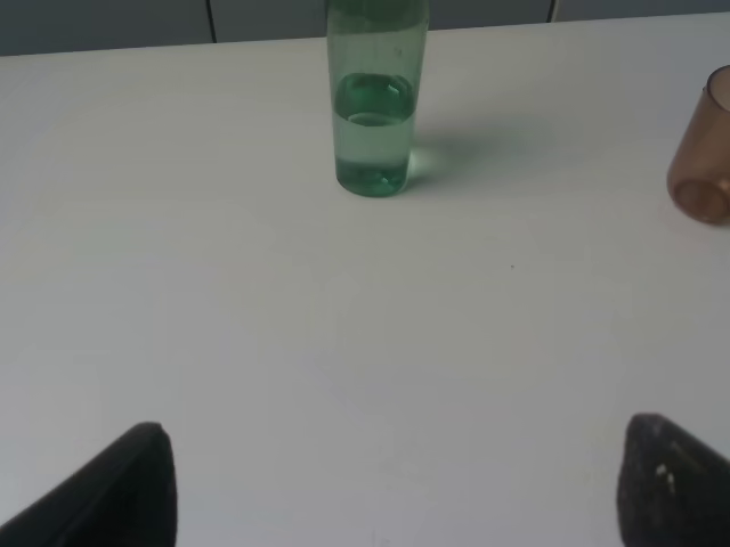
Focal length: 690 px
Prompt: Depth reading at the point at (655, 530)?
Response: 0.097 meters

Prompt: So how far away from us is the point at (660, 182) in this picture?
Response: 0.549 meters

Prompt: I need the actual distance from the point at (720, 324) to the point at (660, 182), not the on-screen one.
Response: 0.136 meters

Prompt: Measure how much further back the point at (97, 270) is relative to the point at (72, 468).
Response: 0.091 meters

Prompt: Does the point at (544, 408) or the point at (698, 235) sit farther from the camera?
Response: the point at (698, 235)

Prompt: Could you estimate how far the point at (720, 324) is from the camera?
Response: 0.460 meters

